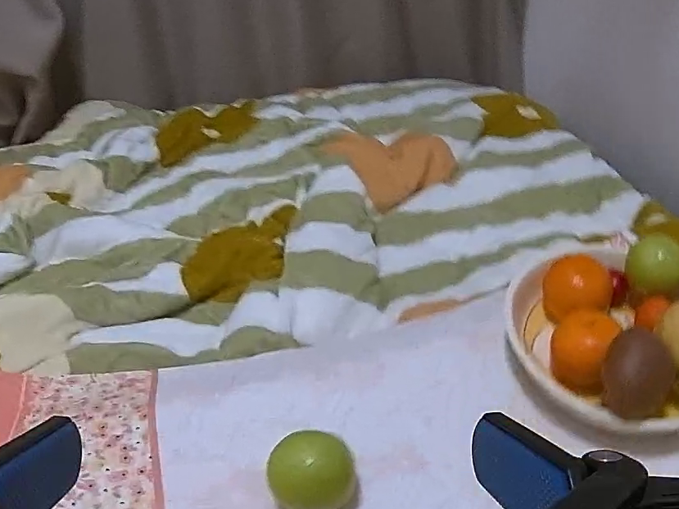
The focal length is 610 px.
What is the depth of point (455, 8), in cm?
145.0
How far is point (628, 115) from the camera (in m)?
1.085
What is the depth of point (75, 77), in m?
1.352
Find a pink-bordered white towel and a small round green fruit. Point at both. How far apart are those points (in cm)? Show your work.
Pink-bordered white towel: at (359, 392), depth: about 43.5 cm
Small round green fruit: at (311, 471), depth: about 33.8 cm
Gap across the image: about 4.9 cm
Depth gap = 43.5 - 33.8 = 9.7 cm
Distance = sqrt(gap across the image^2 + depth gap^2) = sqrt(4.9^2 + 9.7^2) = 10.9 cm
